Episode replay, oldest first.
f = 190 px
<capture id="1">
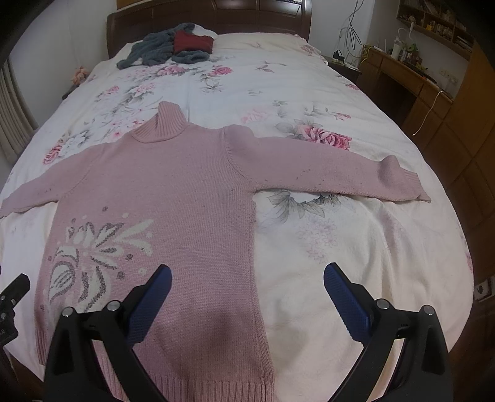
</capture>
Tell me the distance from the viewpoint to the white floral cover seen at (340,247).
24.6 cm
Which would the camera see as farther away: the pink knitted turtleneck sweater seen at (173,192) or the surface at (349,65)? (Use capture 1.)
the surface at (349,65)
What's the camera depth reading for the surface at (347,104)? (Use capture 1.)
50.3 cm
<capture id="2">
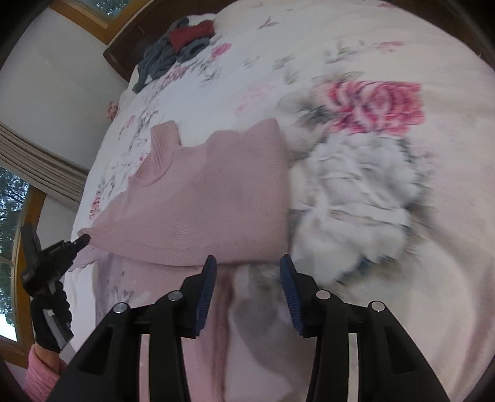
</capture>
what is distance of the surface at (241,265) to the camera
16.4 cm
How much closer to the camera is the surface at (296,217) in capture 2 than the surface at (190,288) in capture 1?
7.2 cm
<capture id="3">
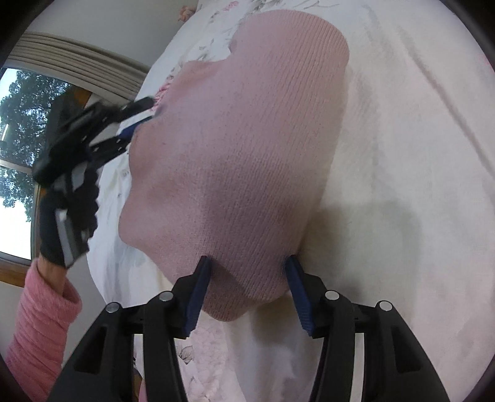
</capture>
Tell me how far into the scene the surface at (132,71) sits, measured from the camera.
80.7 cm
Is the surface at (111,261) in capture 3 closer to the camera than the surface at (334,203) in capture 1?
no
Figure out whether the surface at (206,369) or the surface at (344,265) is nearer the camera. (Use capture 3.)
the surface at (344,265)
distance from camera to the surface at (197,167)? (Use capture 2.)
26.5 cm
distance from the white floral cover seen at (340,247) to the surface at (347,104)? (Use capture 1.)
52.0 cm
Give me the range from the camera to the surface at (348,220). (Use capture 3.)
12.5 cm
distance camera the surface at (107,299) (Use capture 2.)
29.4 cm
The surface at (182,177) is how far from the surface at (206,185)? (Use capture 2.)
8.2 cm
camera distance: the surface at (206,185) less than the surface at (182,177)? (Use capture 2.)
yes
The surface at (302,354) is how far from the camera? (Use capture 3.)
11.0 cm
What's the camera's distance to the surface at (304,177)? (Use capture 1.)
31.2 cm
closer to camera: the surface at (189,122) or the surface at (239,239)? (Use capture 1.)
the surface at (239,239)
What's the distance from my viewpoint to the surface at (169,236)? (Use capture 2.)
23.5 cm
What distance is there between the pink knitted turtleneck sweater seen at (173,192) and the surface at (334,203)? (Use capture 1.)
26.9 cm
